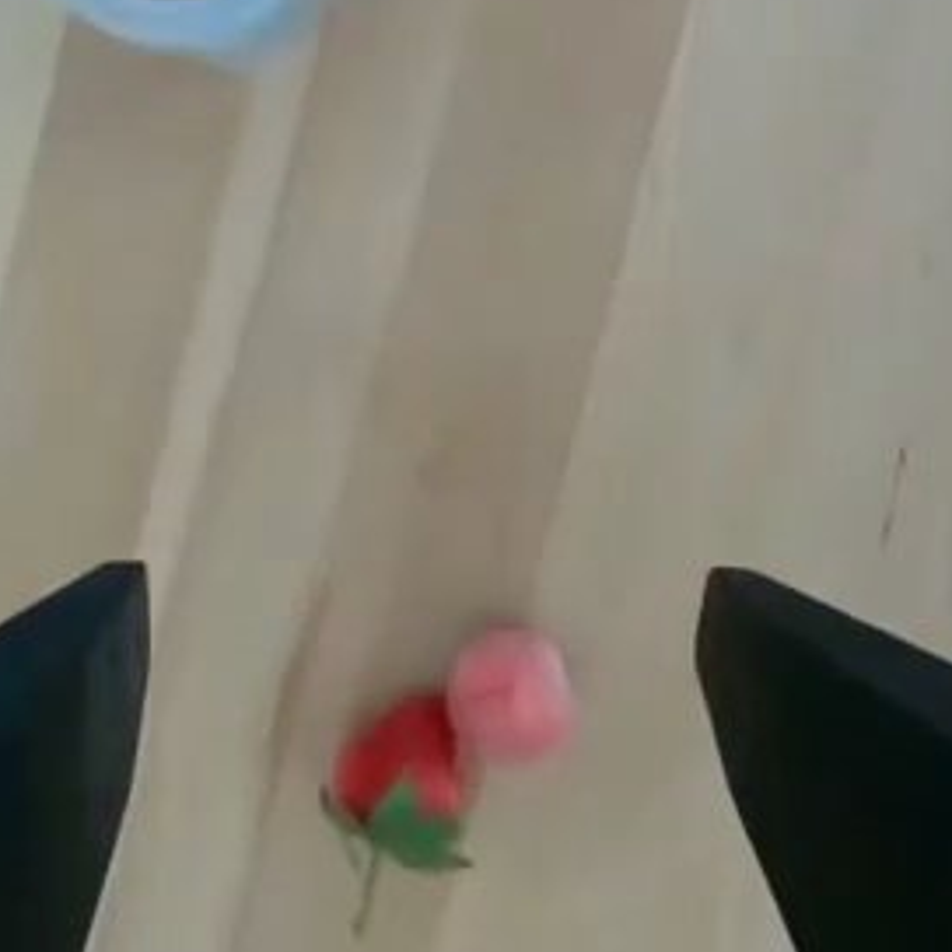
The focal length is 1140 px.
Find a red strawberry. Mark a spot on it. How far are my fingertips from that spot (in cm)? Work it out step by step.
Where the fingertips would meet: pixel (433, 614), depth ~ 11.0 cm
Red strawberry: pixel (400, 792), depth ~ 24.4 cm
Ahead = object depth - fingertip depth = 24.4 - 11.0 = 13.4 cm
Right of the fingertips ~ 0.5 cm
Down from the fingertips ~ 6.2 cm
Straight-line distance = sqrt(ahead**2 + right**2 + down**2) = sqrt(13.4**2 + 0.5**2 + 6.2**2) = 14.8 cm
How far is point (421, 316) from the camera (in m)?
0.268
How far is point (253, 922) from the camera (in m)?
0.275
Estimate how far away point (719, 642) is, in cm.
10.1
